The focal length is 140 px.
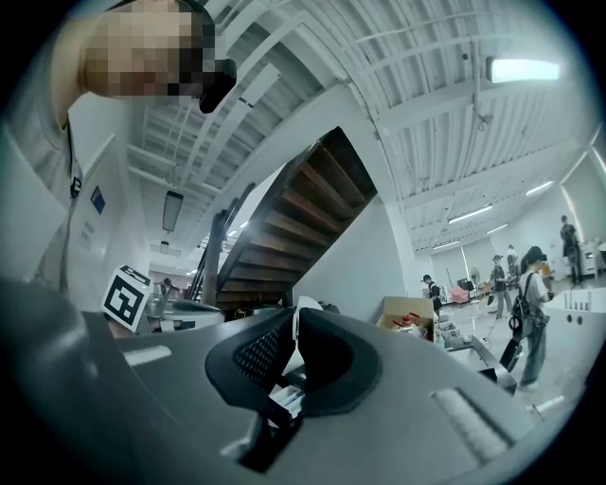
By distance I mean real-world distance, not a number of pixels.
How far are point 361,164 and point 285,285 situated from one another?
2.13 metres

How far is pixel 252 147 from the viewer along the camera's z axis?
4.071 feet

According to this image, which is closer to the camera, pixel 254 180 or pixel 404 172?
pixel 254 180

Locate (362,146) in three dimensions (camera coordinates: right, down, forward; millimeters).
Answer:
(523, -771, 1033)

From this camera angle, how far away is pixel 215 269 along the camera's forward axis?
5.392 feet

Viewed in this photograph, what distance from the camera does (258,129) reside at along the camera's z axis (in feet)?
3.52

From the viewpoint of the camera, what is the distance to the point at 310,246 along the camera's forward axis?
2072 mm

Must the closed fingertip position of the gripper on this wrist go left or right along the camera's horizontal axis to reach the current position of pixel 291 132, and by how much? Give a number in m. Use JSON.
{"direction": "left", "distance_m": 0.058}

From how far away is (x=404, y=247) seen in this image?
1799 mm

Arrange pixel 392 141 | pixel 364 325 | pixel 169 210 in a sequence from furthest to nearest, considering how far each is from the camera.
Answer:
pixel 169 210
pixel 392 141
pixel 364 325

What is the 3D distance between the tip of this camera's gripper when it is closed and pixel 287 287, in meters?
2.47

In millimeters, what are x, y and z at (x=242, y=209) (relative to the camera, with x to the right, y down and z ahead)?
(-666, -327, 1588)

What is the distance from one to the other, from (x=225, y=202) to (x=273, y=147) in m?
0.99

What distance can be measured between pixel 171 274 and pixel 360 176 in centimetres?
588.6

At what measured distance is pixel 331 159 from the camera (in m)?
1.19

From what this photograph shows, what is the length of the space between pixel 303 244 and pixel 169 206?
6.058 feet

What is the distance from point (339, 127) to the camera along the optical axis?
975mm

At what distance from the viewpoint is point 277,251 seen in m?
1.66

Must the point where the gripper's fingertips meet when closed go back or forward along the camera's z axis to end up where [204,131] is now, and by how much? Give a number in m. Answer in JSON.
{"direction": "forward", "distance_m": 0.637}

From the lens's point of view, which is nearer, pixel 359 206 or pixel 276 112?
pixel 276 112

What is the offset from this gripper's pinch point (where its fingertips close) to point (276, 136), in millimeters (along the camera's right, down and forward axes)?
(-172, -806, 826)

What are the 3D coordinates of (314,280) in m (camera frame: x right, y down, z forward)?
(0.230, 0.671, 2.172)

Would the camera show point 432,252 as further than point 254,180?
Yes

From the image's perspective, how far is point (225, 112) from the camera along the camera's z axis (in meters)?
0.80

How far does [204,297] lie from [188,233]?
208.5cm

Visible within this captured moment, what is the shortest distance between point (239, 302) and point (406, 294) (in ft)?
7.60

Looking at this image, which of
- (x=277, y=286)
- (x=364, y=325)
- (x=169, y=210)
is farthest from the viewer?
(x=277, y=286)
